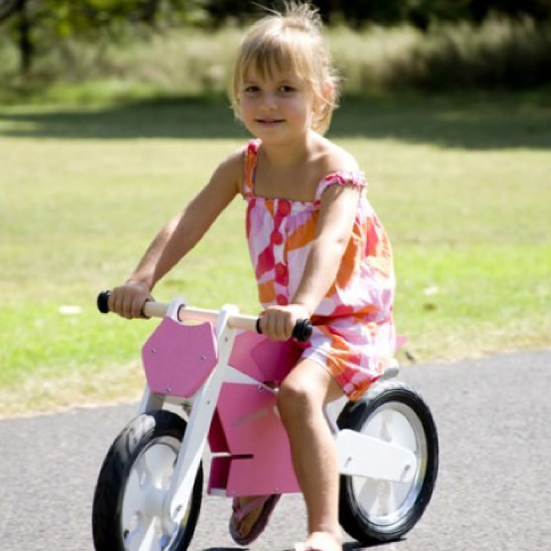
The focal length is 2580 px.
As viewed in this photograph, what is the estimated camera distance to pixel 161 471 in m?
6.39

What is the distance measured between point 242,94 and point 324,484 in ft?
3.58

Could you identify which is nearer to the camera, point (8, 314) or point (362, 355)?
point (362, 355)

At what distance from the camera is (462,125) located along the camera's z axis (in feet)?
125

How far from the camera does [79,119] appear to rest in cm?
4367

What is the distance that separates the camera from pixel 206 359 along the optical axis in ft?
20.9

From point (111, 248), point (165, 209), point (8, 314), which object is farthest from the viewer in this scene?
point (165, 209)

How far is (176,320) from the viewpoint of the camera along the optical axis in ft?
21.4

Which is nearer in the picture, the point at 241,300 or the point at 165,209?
the point at 241,300

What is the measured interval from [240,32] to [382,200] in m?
38.7

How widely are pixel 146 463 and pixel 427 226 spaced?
41.2 feet

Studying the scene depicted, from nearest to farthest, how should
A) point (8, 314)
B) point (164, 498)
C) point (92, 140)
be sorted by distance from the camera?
point (164, 498) < point (8, 314) < point (92, 140)

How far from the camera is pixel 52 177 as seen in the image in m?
26.2

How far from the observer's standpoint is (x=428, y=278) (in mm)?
14333

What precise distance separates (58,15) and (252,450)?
65.5m

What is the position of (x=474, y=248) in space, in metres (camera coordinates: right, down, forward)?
(1.28, -0.18, 16.56)

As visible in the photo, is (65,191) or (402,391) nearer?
(402,391)

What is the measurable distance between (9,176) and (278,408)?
19976 millimetres

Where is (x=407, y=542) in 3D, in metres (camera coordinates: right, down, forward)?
(0.37, 0.74, 7.17)

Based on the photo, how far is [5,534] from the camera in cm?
726

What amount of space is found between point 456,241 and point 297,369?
10785 mm

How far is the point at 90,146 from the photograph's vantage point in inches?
1299

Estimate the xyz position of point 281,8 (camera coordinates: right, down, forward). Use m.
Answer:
(0.14, -5.65, 54.58)
